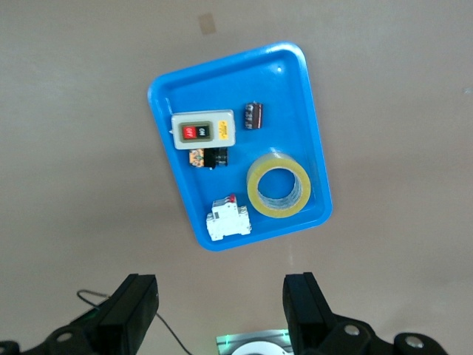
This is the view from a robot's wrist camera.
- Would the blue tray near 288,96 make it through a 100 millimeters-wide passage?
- no
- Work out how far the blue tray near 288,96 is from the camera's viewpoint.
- 499 millimeters
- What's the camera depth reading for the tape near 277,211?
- 513 millimeters
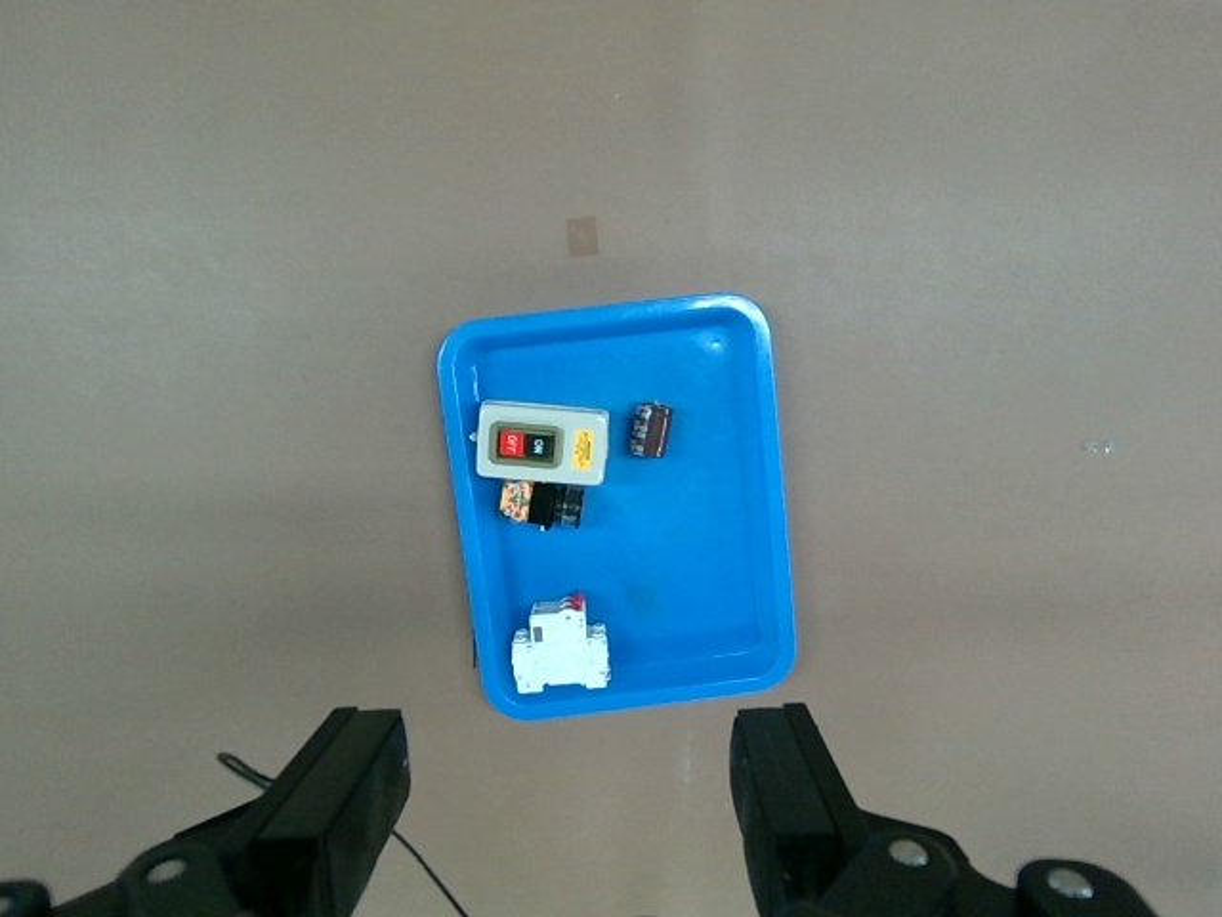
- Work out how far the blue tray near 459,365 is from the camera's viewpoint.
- 579 millimeters
